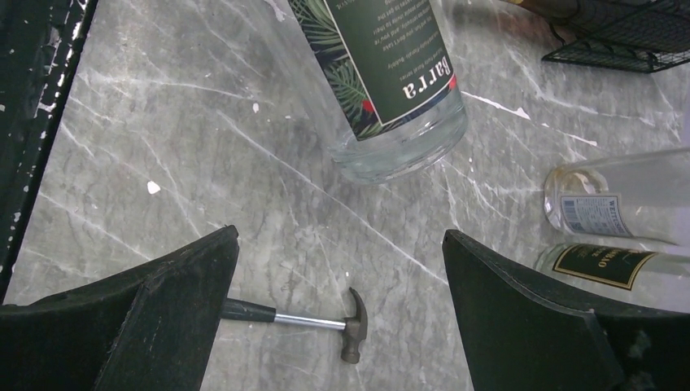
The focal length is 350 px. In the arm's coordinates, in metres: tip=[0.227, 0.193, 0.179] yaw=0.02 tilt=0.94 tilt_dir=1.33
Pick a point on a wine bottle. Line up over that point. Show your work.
Wine bottle: at (638, 277)
Spot straight below the gripper: (281, 220)
Error right in the image ≈ 0.290 m
Error up in the image ≈ -0.050 m
Image right, in the arm's axes = (cos(yaw), sin(yaw)) = (cos(0.02), sin(0.02)) = (1.000, 0.020)
Image up, in the arm's axes = (-sin(yaw), cos(yaw)) = (-0.020, 1.000)
Move = error right × image right + error up × image up = 0.290 × (1.000, 0.020) + (-0.050) × (-0.020, 1.000) = (0.291, -0.044) m
Goal = tip + move = (0.227, 0.193) + (0.291, -0.044) = (0.518, 0.149) m
Distance to move = √(0.291² + (-0.044)²) = 0.294 m
Already lined up (within 0.02 m)? 0.294 ≥ 0.02, so no
